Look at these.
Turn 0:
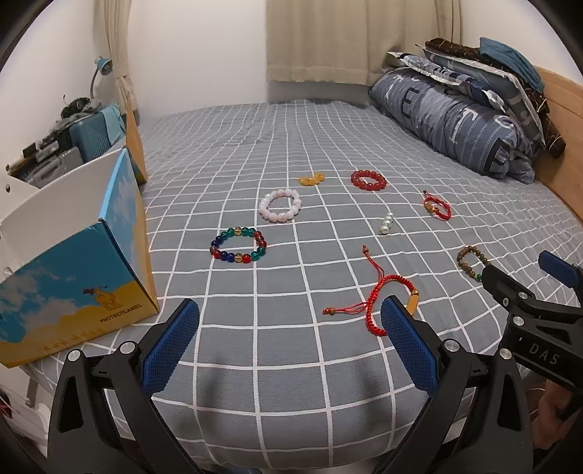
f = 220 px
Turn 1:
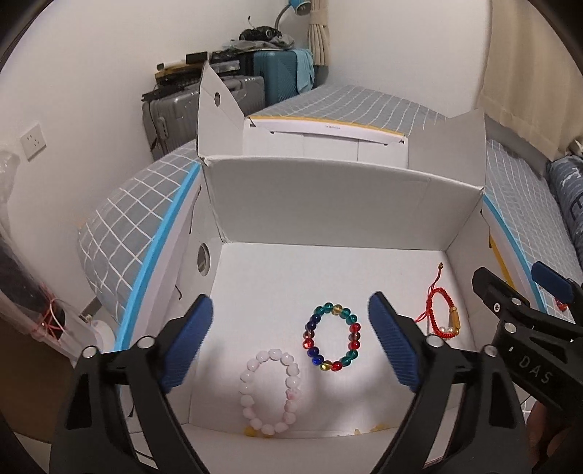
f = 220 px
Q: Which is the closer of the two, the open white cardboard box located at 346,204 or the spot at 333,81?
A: Pretty sure it's the open white cardboard box located at 346,204.
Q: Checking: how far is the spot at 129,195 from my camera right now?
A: Maybe 0.337 m.
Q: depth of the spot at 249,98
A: I'd say 0.738 m.
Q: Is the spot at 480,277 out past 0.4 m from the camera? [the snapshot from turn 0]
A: nope
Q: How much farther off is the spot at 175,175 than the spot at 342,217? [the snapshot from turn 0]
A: By about 0.165 m.
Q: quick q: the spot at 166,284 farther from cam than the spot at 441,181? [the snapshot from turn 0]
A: nope
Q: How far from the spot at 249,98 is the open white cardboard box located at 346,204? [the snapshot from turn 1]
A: Straight line: 0.750 m.
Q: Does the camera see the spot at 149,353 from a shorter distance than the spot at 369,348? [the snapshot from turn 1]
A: yep
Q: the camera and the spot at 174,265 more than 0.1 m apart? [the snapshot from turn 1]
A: yep
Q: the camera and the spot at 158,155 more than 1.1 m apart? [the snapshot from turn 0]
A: nope
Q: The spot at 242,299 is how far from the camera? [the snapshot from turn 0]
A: The spot at 242,299 sits about 0.203 m away.
